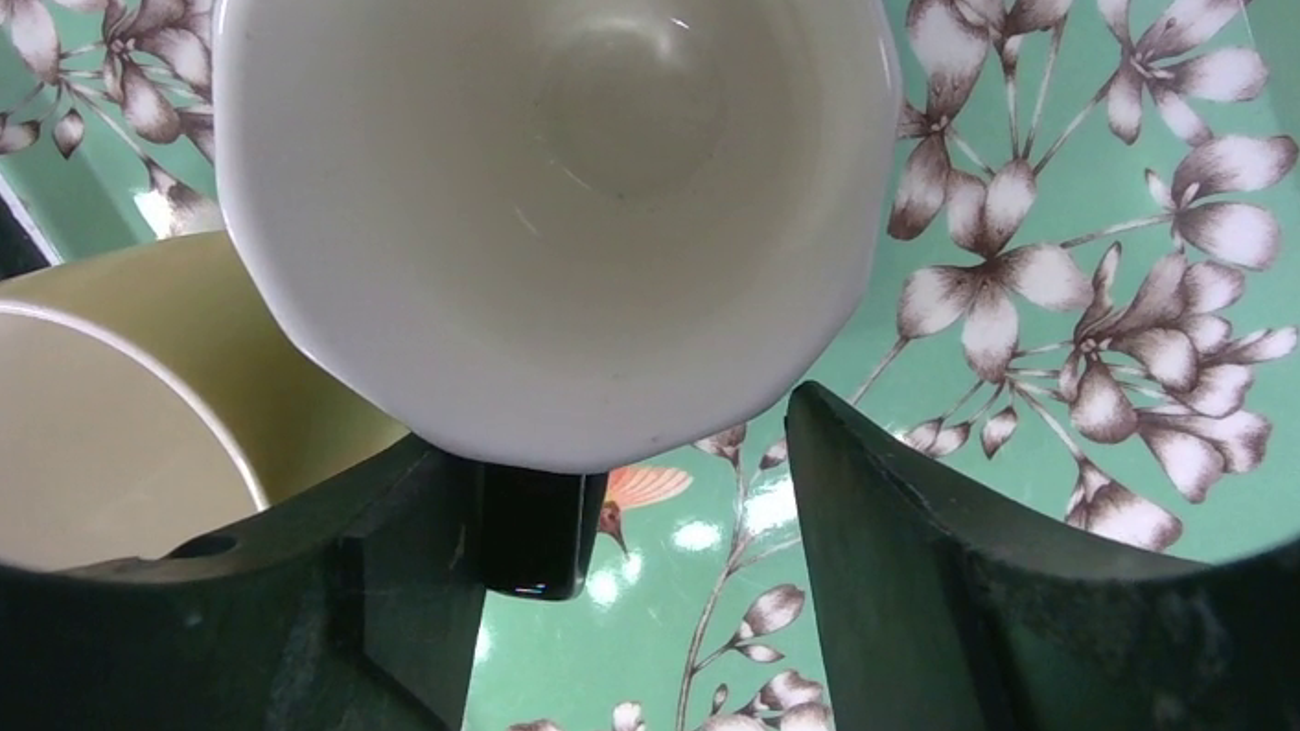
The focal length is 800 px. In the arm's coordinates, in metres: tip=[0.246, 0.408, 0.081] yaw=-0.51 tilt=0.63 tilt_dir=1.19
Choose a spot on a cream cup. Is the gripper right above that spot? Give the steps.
Cream cup: pixel (555, 126)
Going straight down, the gripper lands at: (674, 303)
Error right in the picture ≈ -0.010 m
Error up in the picture ≈ 0.051 m
Picture right, in the arm's axes = (cos(yaw), sin(yaw)) = (cos(-0.51), sin(-0.51)) = (0.873, -0.488)
Picture up, in the arm's axes = (-sin(yaw), cos(yaw)) = (0.488, 0.873)
Move = error right · picture right + error up · picture up = -0.010 · (0.873, -0.488) + 0.051 · (0.488, 0.873) = (0.016, 0.049) m
Goal = tip + move = (0.246, 0.408) + (0.016, 0.049) = (0.262, 0.457) m
Distance to move = √(0.016² + 0.049²) = 0.052 m
Lined up (within 0.02 m)? 0.052 ≥ 0.02, so no
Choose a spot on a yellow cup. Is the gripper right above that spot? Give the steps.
Yellow cup: pixel (30, 420)
Going straight down, the gripper lands at: (674, 303)
Error right in the picture ≈ -0.124 m
Error up in the picture ≈ -0.008 m
Picture right, in the arm's axes = (cos(yaw), sin(yaw)) = (cos(-0.51), sin(-0.51)) = (0.873, -0.488)
Picture up, in the arm's axes = (-sin(yaw), cos(yaw)) = (0.488, 0.873)
Move = error right · picture right + error up · picture up = -0.124 · (0.873, -0.488) + (-0.008) · (0.488, 0.873) = (-0.112, 0.054) m
Goal = tip + move = (0.246, 0.408) + (-0.112, 0.054) = (0.134, 0.462) m
Distance to move = √((-0.112)² + 0.054²) = 0.124 m
Lined up (within 0.02 m)? 0.124 ≥ 0.02, so no
